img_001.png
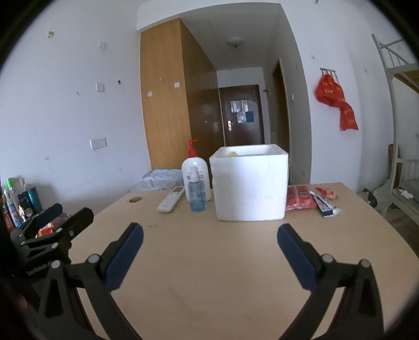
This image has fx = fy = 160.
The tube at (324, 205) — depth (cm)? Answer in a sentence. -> Seen from the camera, the tube at (324, 205) lies at a depth of 35 cm.
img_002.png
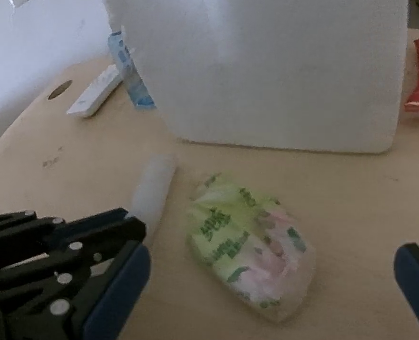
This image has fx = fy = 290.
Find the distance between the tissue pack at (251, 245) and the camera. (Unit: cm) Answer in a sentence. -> The tissue pack at (251, 245) lies at roughly 13 cm from the camera.
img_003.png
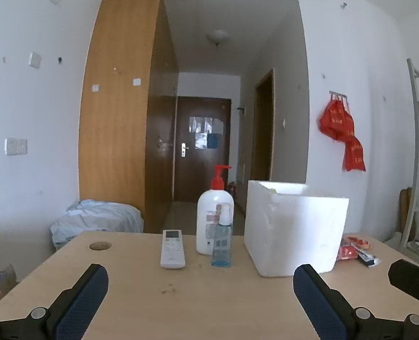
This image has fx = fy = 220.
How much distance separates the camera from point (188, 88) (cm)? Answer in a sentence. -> From the viewpoint of this photo, point (188, 88) is 407 cm away.
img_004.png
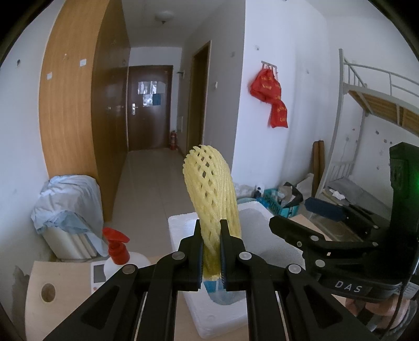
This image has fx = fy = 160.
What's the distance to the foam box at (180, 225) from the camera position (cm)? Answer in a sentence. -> From the lens, the foam box at (180, 225) is about 24 cm away.
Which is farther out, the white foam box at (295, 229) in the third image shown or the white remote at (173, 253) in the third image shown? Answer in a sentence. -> Checking the white foam box at (295, 229) in the third image shown against the white remote at (173, 253) in the third image shown, the farther from the camera turns out to be the white remote.
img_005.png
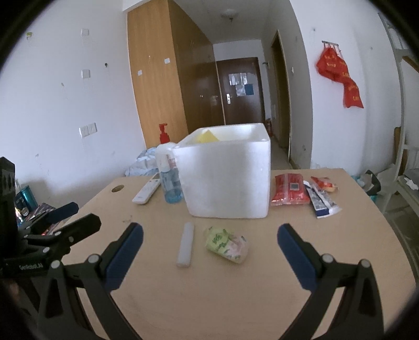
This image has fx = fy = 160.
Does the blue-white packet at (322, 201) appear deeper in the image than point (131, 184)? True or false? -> false
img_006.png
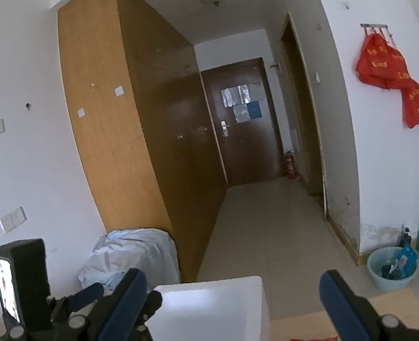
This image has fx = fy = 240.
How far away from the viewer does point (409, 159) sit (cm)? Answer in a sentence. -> Point (409, 159) lies at roughly 113 cm from the camera.
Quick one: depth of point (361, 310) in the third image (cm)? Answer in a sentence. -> The picture puts point (361, 310) in the third image at a depth of 6 cm.
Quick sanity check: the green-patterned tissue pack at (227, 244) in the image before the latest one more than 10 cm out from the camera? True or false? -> true
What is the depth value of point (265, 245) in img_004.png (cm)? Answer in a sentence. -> Looking through the camera, point (265, 245) in img_004.png is about 24 cm away.
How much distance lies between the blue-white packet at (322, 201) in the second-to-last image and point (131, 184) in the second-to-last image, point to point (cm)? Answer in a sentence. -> The estimated distance from point (131, 184) in the second-to-last image to the blue-white packet at (322, 201) in the second-to-last image is 62 cm.
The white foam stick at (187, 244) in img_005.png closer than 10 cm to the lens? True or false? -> false
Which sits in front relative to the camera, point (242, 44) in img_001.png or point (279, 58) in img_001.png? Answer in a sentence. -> Out of point (242, 44) in img_001.png and point (279, 58) in img_001.png, closest to the camera is point (279, 58) in img_001.png.
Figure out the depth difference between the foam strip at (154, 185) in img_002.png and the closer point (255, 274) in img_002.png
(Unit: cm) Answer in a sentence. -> The foam strip at (154, 185) in img_002.png is more remote from the camera than point (255, 274) in img_002.png by 8 cm.
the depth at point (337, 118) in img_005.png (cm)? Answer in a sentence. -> Measured from the camera, point (337, 118) in img_005.png is 110 cm away.
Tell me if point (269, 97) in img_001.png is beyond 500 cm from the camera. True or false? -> false
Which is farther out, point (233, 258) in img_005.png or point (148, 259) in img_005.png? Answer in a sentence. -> From the camera's viewpoint, the farther of point (233, 258) in img_005.png and point (148, 259) in img_005.png is point (148, 259) in img_005.png.
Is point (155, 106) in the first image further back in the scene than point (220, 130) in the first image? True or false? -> false
